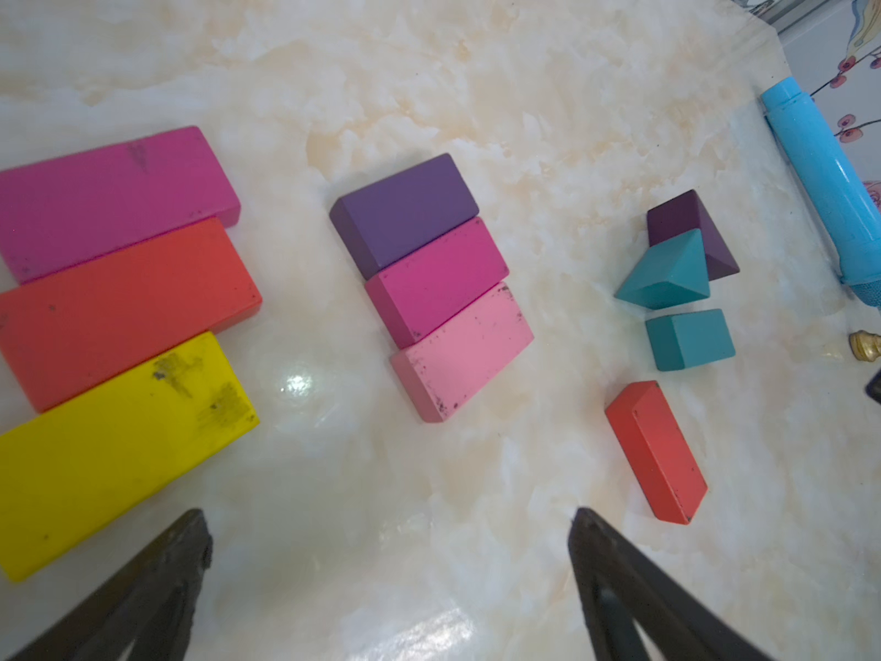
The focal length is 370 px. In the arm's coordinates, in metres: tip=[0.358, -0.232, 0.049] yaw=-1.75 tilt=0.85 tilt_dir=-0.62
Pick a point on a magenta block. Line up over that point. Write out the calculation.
Magenta block: pixel (68, 210)
Spot straight below the gripper: (344, 507)
Error right in the image ≈ -0.085 m
Error up in the image ≈ 0.078 m
Image right, in the arm's axes = (cos(yaw), sin(yaw)) = (cos(-1.75), sin(-1.75)) = (-0.178, -0.984)
Image up, in the arm's axes = (-sin(yaw), cos(yaw)) = (0.984, -0.178)
Move = error right × image right + error up × image up = -0.085 × (-0.178, -0.984) + 0.078 × (0.984, -0.178) = (0.092, 0.070) m
Target = tip + move = (0.358, -0.232) + (0.092, 0.070) = (0.450, -0.162) m
Distance to move = √(0.092² + 0.070²) = 0.116 m
Lined up before moving (within 0.02 m)? 0.116 ≥ 0.02, so no
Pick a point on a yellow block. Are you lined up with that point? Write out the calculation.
Yellow block: pixel (68, 471)
Spot straight below the gripper: (344, 507)
Error right in the image ≈ -0.074 m
Error up in the image ≈ 0.016 m
Image right, in the arm's axes = (cos(yaw), sin(yaw)) = (cos(-1.75), sin(-1.75)) = (-0.178, -0.984)
Image up, in the arm's axes = (-sin(yaw), cos(yaw)) = (0.984, -0.178)
Move = error right × image right + error up × image up = -0.074 × (-0.178, -0.984) + 0.016 × (0.984, -0.178) = (0.029, 0.070) m
Target = tip + move = (0.358, -0.232) + (0.029, 0.070) = (0.387, -0.162) m
Distance to move = √(0.029² + 0.070²) = 0.076 m
Lined up (within 0.02 m)? 0.076 ≥ 0.02, so no
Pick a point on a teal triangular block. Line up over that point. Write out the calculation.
Teal triangular block: pixel (666, 281)
Spot straight below the gripper: (344, 507)
Error right in the image ≈ 0.162 m
Error up in the image ≈ 0.093 m
Image right, in the arm's axes = (cos(yaw), sin(yaw)) = (cos(-1.75), sin(-1.75)) = (-0.178, -0.984)
Image up, in the arm's axes = (-sin(yaw), cos(yaw)) = (0.984, -0.178)
Move = error right × image right + error up × image up = 0.162 × (-0.178, -0.984) + 0.093 × (0.984, -0.178) = (0.063, -0.176) m
Target = tip + move = (0.358, -0.232) + (0.063, -0.176) = (0.421, -0.408) m
Distance to move = √(0.063² + (-0.176)²) = 0.187 m
Lined up before moving (within 0.02 m)? 0.187 ≥ 0.02, so no
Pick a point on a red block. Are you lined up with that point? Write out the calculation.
Red block: pixel (640, 416)
Spot straight below the gripper: (344, 507)
Error right in the image ≈ 0.145 m
Error up in the image ≈ 0.029 m
Image right, in the arm's axes = (cos(yaw), sin(yaw)) = (cos(-1.75), sin(-1.75)) = (-0.178, -0.984)
Image up, in the arm's axes = (-sin(yaw), cos(yaw)) = (0.984, -0.178)
Move = error right × image right + error up × image up = 0.145 × (-0.178, -0.984) + 0.029 × (0.984, -0.178) = (0.003, -0.148) m
Target = tip + move = (0.358, -0.232) + (0.003, -0.148) = (0.361, -0.380) m
Distance to move = √(0.003² + (-0.148)²) = 0.148 m
Lined up (within 0.02 m)? 0.148 ≥ 0.02, so no
